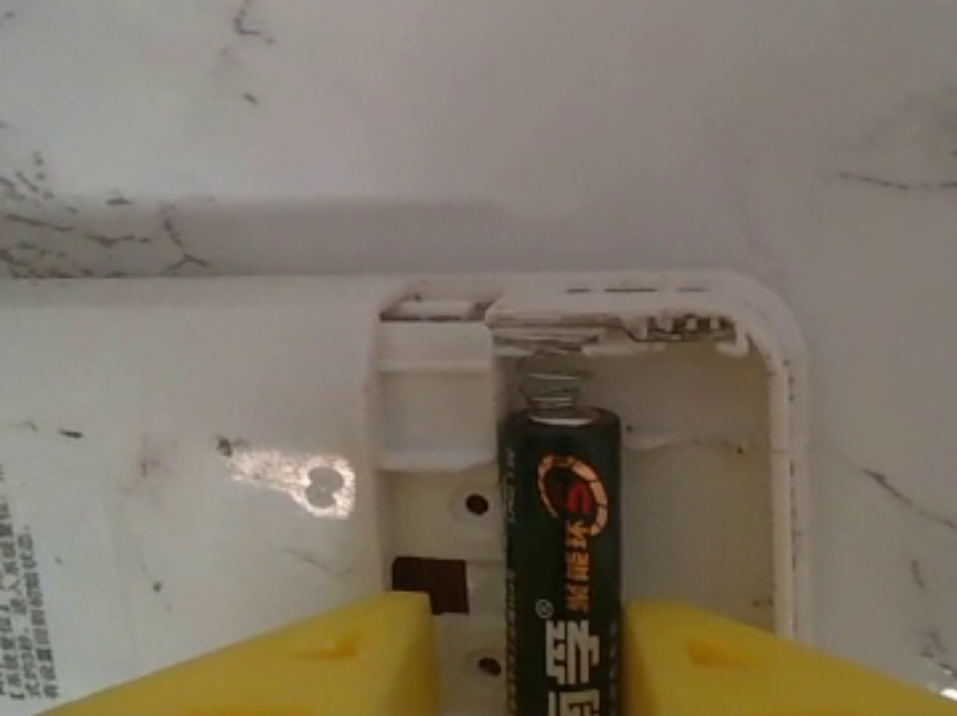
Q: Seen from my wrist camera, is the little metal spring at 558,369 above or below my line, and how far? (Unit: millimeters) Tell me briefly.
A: Around 20 millimeters up, I think.
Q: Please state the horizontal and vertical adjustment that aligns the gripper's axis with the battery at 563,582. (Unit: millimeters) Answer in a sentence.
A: I'd say 3 millimeters to the right and 11 millimeters up.
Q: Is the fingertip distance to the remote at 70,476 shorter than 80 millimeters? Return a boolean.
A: True
